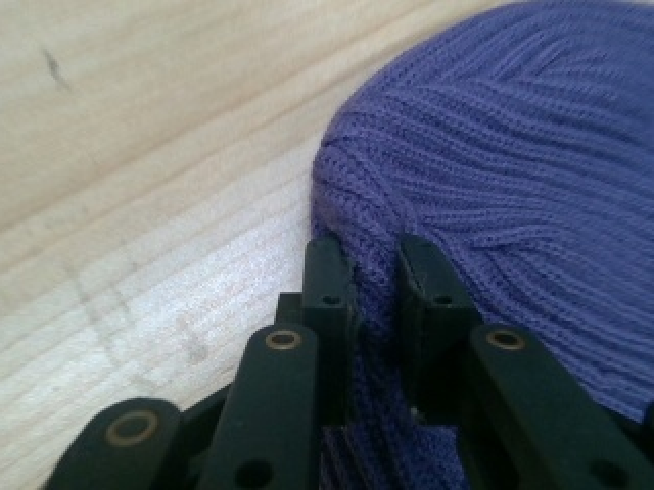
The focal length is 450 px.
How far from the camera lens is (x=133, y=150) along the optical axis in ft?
0.444

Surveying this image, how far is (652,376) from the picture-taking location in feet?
0.350

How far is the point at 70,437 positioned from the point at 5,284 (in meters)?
0.047

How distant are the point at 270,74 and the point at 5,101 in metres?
0.083

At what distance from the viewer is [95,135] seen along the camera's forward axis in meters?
0.135

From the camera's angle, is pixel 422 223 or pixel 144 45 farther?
pixel 144 45

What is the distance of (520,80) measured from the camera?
12.4 cm

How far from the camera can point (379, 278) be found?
0.095 meters

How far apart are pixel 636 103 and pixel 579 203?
0.037 metres

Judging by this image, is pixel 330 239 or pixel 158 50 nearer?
pixel 330 239

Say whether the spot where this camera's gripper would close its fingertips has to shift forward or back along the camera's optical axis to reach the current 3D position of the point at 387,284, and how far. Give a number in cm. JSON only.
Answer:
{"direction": "back", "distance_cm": 2.0}

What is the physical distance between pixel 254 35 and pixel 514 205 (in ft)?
0.325

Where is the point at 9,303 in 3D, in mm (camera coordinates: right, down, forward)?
(-89, 16, 123)

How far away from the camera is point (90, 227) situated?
129mm

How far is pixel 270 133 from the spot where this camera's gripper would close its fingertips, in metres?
0.057

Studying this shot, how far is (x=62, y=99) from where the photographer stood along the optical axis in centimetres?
13.7

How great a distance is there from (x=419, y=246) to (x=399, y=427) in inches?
1.48

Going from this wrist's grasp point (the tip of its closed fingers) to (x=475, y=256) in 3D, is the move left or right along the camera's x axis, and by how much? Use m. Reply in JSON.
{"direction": "right", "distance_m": 0.028}

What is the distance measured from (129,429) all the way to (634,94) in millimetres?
153

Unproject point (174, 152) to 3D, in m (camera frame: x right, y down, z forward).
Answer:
(-0.047, -0.029, 0.136)

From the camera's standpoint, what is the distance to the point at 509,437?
55mm

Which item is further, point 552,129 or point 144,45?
point 144,45

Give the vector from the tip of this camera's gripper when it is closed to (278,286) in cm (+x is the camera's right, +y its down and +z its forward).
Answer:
(-2.3, 0.5, 1.6)

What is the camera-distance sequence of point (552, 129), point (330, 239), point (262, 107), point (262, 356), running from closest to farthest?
point (262, 356), point (330, 239), point (552, 129), point (262, 107)

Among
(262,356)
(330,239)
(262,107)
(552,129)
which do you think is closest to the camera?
(262,356)

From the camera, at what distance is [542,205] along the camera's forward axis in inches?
4.68

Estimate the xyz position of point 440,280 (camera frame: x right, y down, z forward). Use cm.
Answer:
(2.1, 0.7, 8.2)
